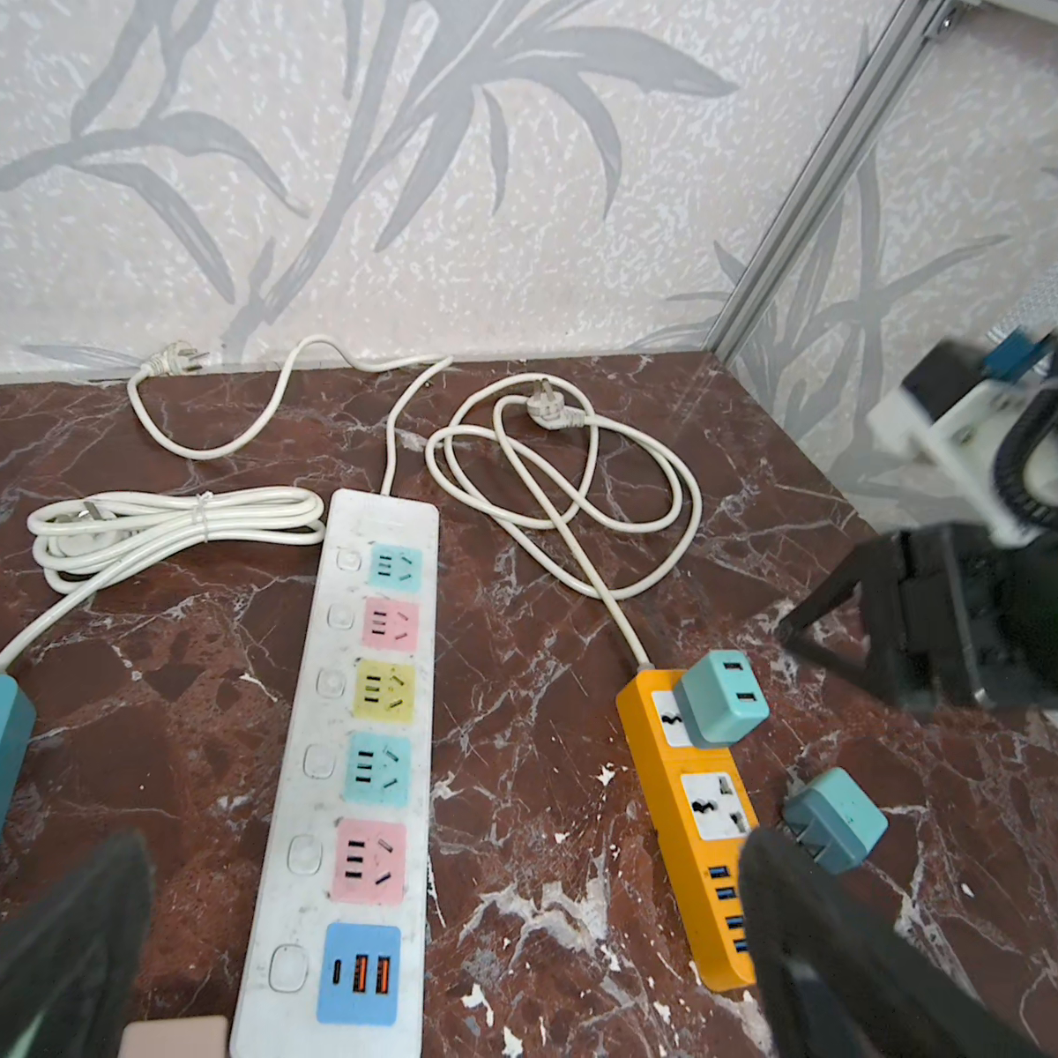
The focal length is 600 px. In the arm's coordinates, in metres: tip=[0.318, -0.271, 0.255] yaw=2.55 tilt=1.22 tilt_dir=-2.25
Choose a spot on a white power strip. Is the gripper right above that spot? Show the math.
White power strip: at (332, 979)
Spot straight below the gripper: (320, 1023)
Offset right in the picture ≈ 0.004 m
Offset up in the picture ≈ 0.014 m
Picture right, in the arm's axes = (cos(yaw), sin(yaw)) = (cos(2.55), sin(2.55)) = (-0.830, 0.558)
Picture up, in the arm's axes = (-sin(yaw), cos(yaw)) = (-0.558, -0.830)
Move = offset right × picture right + offset up × picture up = 0.004 × (-0.830, 0.558) + 0.014 × (-0.558, -0.830) = (-0.011, -0.009) m
Target = tip + move = (0.318, -0.271) + (-0.011, -0.009) = (0.307, -0.280) m
Length of the move = √((-0.011)² + (-0.009)²) = 0.014 m
Lined up (within 0.02 m)? 0.014 < 0.02, so yes
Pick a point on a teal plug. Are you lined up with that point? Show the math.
Teal plug: at (838, 824)
Spot straight below the gripper: (320, 1023)
Offset right in the picture ≈ 0.297 m
Offset up in the picture ≈ 0.090 m
Picture right, in the arm's axes = (cos(yaw), sin(yaw)) = (cos(2.55), sin(2.55)) = (-0.830, 0.558)
Picture up, in the arm's axes = (-sin(yaw), cos(yaw)) = (-0.558, -0.830)
Move = offset right × picture right + offset up × picture up = 0.297 × (-0.830, 0.558) + 0.090 × (-0.558, -0.830) = (-0.297, 0.091) m
Target = tip + move = (0.318, -0.271) + (-0.297, 0.091) = (0.021, -0.180) m
Length of the move = √((-0.297)² + 0.091²) = 0.311 m
Lined up (within 0.02 m)? 0.311 ≥ 0.02, so no
